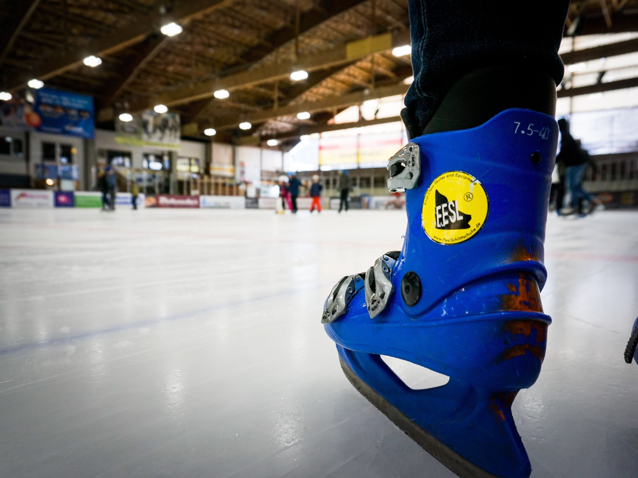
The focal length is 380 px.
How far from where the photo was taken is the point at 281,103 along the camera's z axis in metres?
16.6

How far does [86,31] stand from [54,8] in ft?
3.25

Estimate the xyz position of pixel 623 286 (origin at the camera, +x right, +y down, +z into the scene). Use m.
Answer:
(0.99, 0.15, 1.24)

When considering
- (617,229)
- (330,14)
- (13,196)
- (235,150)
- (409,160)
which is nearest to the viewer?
(409,160)

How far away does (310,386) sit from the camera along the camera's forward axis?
549mm

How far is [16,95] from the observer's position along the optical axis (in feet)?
39.4

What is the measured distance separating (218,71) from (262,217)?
6.79m

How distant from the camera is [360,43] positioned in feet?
30.1

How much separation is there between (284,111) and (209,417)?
621 inches

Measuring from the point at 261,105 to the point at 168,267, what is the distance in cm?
1735

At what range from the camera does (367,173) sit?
21.7 m

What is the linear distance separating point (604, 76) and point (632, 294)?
66.7ft

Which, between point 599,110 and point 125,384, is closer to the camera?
point 125,384

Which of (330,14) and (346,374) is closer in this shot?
(346,374)

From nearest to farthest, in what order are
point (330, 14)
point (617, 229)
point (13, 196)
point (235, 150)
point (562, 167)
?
point (617, 229) < point (562, 167) < point (330, 14) < point (13, 196) < point (235, 150)

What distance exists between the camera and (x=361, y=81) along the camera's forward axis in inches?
651

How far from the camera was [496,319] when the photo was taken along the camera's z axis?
37 cm

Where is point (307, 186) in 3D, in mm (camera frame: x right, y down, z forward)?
(-667, -3067, 22258)

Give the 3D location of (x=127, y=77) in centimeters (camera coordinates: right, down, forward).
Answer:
(-628, -529, 1232)

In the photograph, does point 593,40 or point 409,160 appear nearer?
point 409,160

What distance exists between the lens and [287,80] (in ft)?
50.7

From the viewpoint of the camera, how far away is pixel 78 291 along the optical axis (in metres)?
1.14

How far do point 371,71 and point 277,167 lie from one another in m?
9.40
